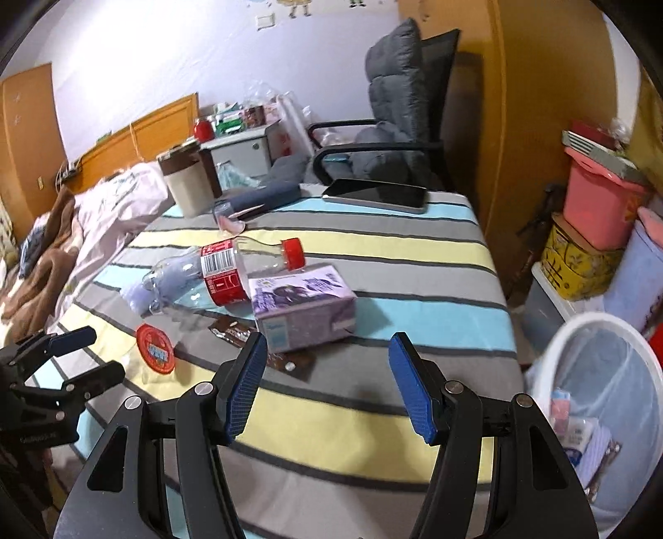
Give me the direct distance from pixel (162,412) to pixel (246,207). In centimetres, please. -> Around 34.5cm, point to point.
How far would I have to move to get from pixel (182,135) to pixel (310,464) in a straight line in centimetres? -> 140.3cm or so.
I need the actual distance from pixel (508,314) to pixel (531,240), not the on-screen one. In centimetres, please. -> approx 59.0cm
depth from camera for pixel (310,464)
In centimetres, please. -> Its depth is about 12.1cm.
